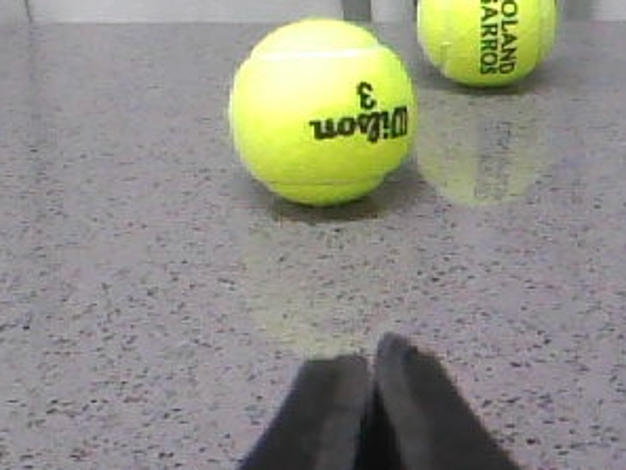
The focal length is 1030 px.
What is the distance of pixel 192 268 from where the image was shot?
0.346 m

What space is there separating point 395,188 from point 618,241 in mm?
90

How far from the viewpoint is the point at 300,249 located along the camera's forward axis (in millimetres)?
354

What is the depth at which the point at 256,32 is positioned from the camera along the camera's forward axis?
0.619 m

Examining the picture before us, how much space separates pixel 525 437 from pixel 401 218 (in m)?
0.133

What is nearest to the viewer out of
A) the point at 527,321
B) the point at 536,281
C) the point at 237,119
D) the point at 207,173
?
the point at 527,321

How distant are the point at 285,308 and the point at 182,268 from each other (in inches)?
1.80

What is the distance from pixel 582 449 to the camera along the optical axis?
0.251m

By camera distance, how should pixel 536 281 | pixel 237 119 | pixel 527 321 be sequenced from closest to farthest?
pixel 527 321 < pixel 536 281 < pixel 237 119

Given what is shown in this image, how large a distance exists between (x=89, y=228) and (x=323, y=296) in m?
0.100

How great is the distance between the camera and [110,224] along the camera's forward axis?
1.244 feet

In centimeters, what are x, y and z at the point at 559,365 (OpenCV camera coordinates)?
(6.8, 3.6, 28.4)

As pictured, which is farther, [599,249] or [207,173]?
[207,173]

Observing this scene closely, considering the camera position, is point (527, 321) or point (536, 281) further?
point (536, 281)

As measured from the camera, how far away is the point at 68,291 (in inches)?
13.17

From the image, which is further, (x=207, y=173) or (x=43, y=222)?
(x=207, y=173)

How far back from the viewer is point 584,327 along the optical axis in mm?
301

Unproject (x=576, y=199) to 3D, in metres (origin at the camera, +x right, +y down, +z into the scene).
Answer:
(0.099, -0.013, 0.385)

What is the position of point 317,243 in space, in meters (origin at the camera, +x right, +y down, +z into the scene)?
(0.002, 0.003, 0.358)

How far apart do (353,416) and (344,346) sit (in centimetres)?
19.4

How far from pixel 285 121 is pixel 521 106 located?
172 mm

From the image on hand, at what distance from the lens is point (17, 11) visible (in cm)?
65.6

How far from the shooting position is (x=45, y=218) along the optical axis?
387 millimetres
